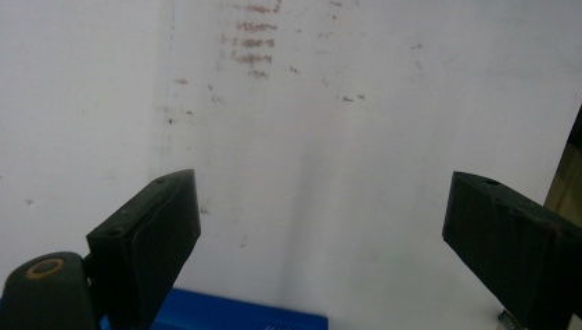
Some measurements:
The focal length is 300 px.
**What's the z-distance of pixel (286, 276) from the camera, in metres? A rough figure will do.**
0.25

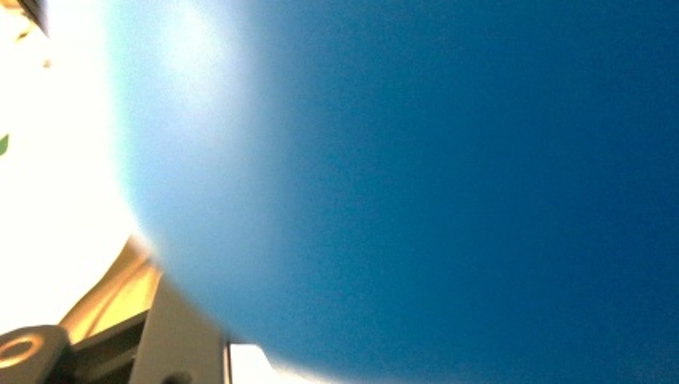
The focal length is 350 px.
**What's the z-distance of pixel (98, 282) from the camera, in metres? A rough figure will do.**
0.30

